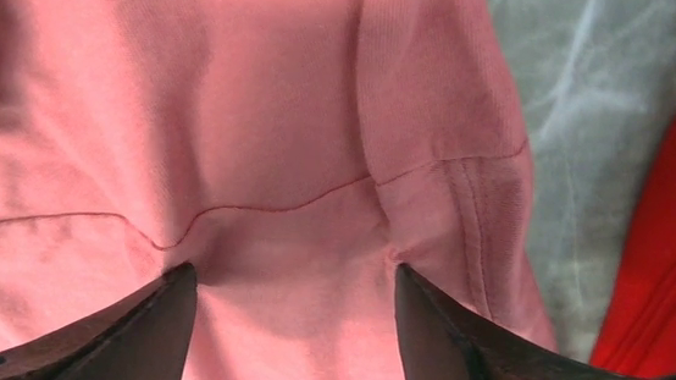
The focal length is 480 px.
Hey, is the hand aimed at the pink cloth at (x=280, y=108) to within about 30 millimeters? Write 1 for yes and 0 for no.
0
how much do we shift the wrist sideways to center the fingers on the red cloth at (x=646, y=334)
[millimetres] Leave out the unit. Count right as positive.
+104
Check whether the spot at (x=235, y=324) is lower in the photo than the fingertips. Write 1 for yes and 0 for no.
1
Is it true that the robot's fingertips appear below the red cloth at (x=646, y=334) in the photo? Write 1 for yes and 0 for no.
0
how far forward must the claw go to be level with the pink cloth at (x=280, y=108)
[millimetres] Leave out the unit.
12
